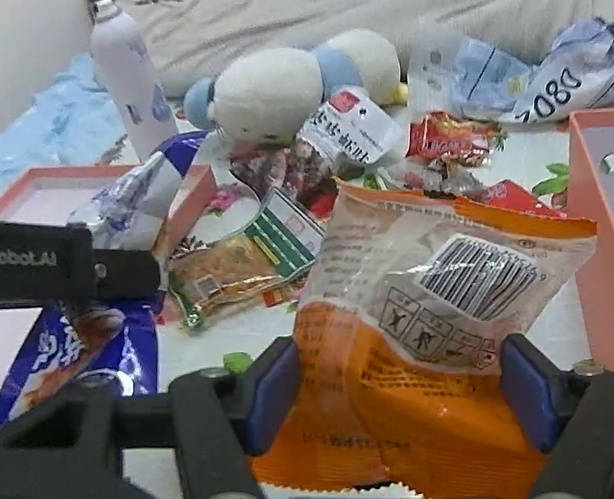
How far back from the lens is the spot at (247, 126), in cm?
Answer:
around 62.1cm
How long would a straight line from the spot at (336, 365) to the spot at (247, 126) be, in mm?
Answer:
around 527mm
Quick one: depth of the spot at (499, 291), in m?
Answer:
around 0.126m
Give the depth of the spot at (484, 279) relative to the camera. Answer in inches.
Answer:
around 4.9in
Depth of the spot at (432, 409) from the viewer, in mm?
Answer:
around 119mm
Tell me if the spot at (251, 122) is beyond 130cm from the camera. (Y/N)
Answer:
N
